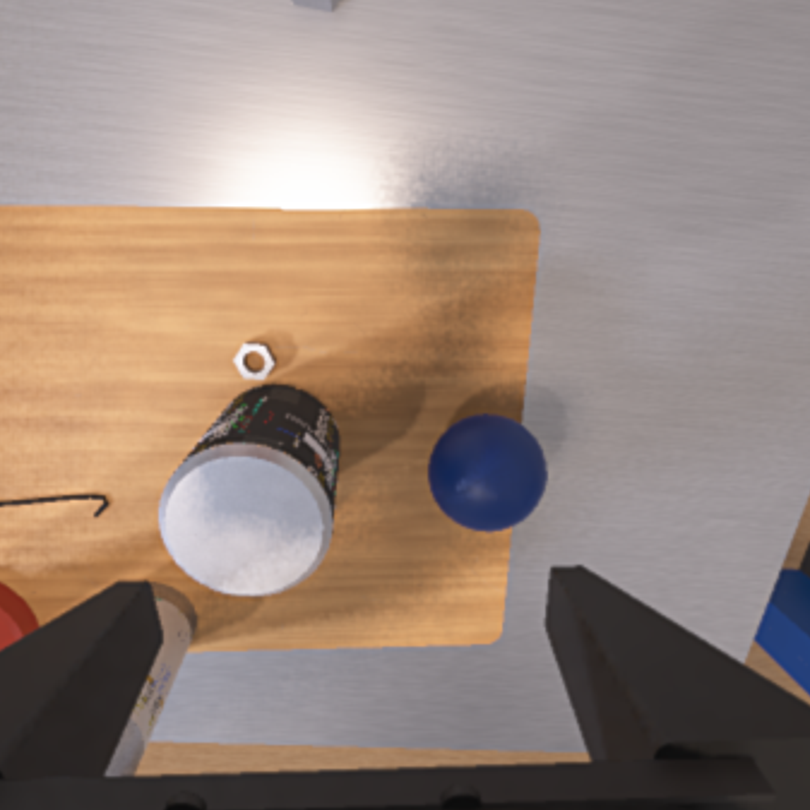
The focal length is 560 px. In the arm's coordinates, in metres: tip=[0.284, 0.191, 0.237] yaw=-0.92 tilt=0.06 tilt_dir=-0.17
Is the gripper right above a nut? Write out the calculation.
Nut: pixel (251, 371)
Spot straight below the gripper: (356, 377)
Gap right in the picture ≈ -0.059 m
Gap up in the picture ≈ 0.008 m
Picture right, in the arm's axes = (cos(yaw), sin(yaw)) = (cos(-0.92), sin(-0.92)) = (0.606, -0.796)
Picture up, in the arm's axes = (-sin(yaw), cos(yaw)) = (0.796, 0.606)
Move = gap right · picture right + gap up · picture up = -0.059 · (0.606, -0.796) + 0.008 · (0.796, 0.606) = (-0.029, 0.052) m
Target = tip + move = (0.284, 0.191) + (-0.029, 0.052) = (0.255, 0.243) m
Length of the move = √((-0.029)² + 0.052²) = 0.060 m
Lined up (within 0.02 m)? 0.060 ≥ 0.02, so no
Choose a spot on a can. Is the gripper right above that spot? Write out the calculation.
Can: pixel (255, 493)
Spot straight below the gripper: (356, 377)
Gap right in the picture ≈ -0.043 m
Gap up in the picture ≈ -0.021 m
Picture right, in the arm's axes = (cos(yaw), sin(yaw)) = (cos(-0.92), sin(-0.92)) = (0.606, -0.796)
Picture up, in the arm's axes = (-sin(yaw), cos(yaw)) = (0.796, 0.606)
Move = gap right · picture right + gap up · picture up = -0.043 · (0.606, -0.796) + (-0.021) · (0.796, 0.606) = (-0.043, 0.022) m
Target = tip + move = (0.284, 0.191) + (-0.043, 0.022) = (0.241, 0.213) m
Length of the move = √((-0.043)² + 0.022²) = 0.048 m
Lined up (within 0.02 m)? 0.048 ≥ 0.02, so no
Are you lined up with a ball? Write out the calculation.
Ball: pixel (486, 472)
Spot straight below the gripper: (356, 377)
Gap right in the picture ≈ 0.064 m
Gap up in the picture ≈ -0.038 m
Picture right, in the arm's axes = (cos(yaw), sin(yaw)) = (cos(-0.92), sin(-0.92)) = (0.606, -0.796)
Picture up, in the arm's axes = (-sin(yaw), cos(yaw)) = (0.796, 0.606)
Move = gap right · picture right + gap up · picture up = 0.064 · (0.606, -0.796) + (-0.038) · (0.796, 0.606) = (0.009, -0.074) m
Target = tip + move = (0.284, 0.191) + (0.009, -0.074) = (0.293, 0.117) m
Length of the move = √(0.009² + (-0.074)²) = 0.075 m
Lined up (within 0.02 m)? 0.075 ≥ 0.02, so no
